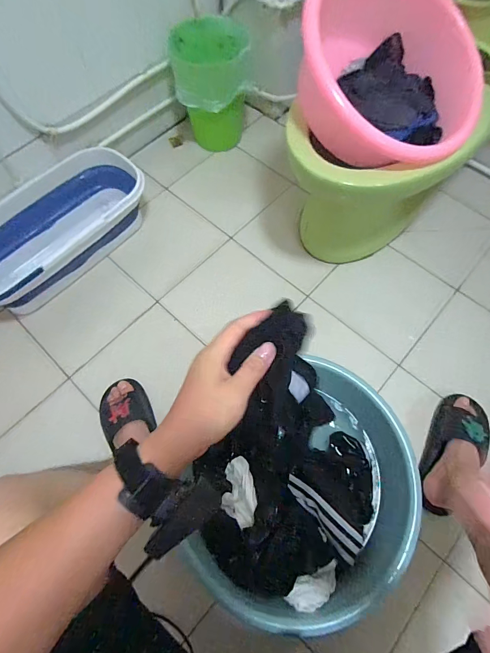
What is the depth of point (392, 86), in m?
0.66
